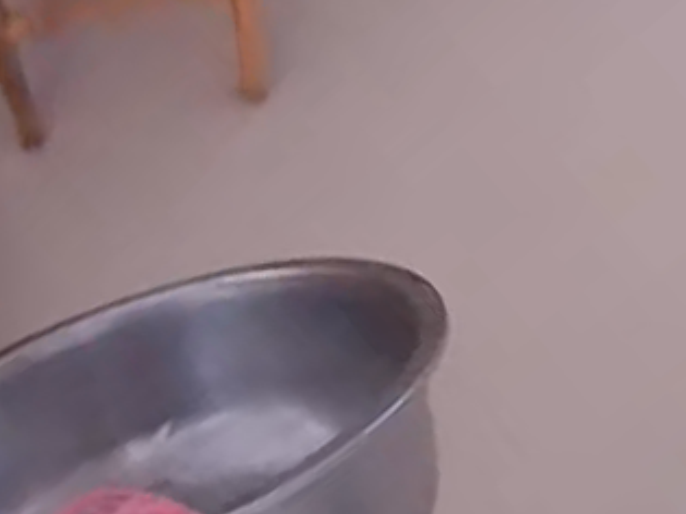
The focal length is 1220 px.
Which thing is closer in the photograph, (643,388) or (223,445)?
(223,445)

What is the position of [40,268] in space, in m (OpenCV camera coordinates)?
(-0.483, 0.019, 1.932)

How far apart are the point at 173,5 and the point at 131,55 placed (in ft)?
0.32

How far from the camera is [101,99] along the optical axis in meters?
1.81

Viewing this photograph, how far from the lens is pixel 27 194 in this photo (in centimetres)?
187.7

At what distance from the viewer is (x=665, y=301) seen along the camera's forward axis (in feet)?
6.77

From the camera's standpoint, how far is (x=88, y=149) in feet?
6.10

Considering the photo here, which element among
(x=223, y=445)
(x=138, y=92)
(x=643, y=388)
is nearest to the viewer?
(x=223, y=445)

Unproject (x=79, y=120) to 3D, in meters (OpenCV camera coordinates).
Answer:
(-0.397, -0.205, 1.828)

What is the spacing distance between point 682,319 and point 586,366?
175mm

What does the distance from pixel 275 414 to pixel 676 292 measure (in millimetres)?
1328

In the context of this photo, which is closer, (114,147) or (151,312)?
(151,312)

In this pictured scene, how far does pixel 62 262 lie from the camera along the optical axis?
1.94 m

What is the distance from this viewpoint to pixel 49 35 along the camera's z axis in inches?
68.62

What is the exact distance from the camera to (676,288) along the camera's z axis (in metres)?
2.06

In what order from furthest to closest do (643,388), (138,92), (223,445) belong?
(643,388), (138,92), (223,445)

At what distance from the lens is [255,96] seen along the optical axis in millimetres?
1812

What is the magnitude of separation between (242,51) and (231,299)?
3.110 feet

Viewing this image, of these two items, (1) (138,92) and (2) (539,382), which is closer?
(1) (138,92)

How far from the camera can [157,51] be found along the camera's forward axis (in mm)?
1777

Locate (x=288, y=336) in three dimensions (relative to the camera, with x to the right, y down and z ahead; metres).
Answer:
(-0.040, 0.058, 0.883)

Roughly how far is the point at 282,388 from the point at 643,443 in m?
1.16

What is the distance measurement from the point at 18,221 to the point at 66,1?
37.2 centimetres
